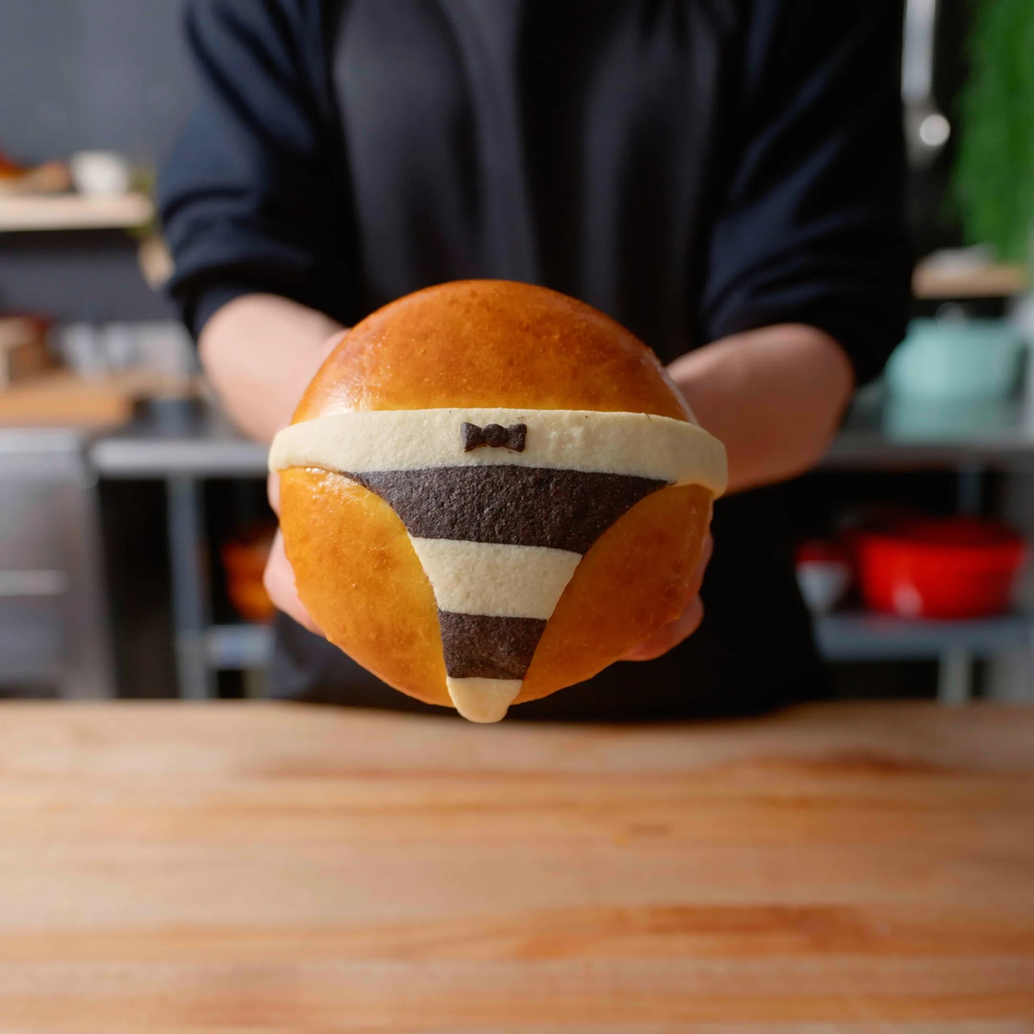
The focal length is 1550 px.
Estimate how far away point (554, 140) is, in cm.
132.4
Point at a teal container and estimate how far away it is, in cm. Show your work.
Location: (957, 361)
Endpoints: (887, 368), (1023, 354)
Span in the image = sqrt((1023 - 887)^2 + (368 - 354)^2) = 137 px
Real span: about 20.8 cm
Depth = focal length * real span / span in the image = 1550 * 20.8 / 137 = 235.3 cm
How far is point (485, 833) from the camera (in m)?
1.12
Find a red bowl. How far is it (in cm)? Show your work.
Location: (940, 567)
Endpoints: (859, 572), (1023, 561)
Span in the image = sqrt((1023 - 859)^2 + (572 - 561)^2) = 164 px
Real span: about 22.0 cm
Depth = focal length * real span / span in the image = 1550 * 22.0 / 164 = 207.9 cm
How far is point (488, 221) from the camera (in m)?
1.34
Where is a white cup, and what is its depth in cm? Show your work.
Location: (99, 174)
Endpoints: (68, 165), (128, 180)
Span in the image = sqrt((128 - 68)^2 + (180 - 165)^2) = 62 px
Real span: about 9.8 cm
Depth = focal length * real span / span in the image = 1550 * 9.8 / 62 = 245.0 cm
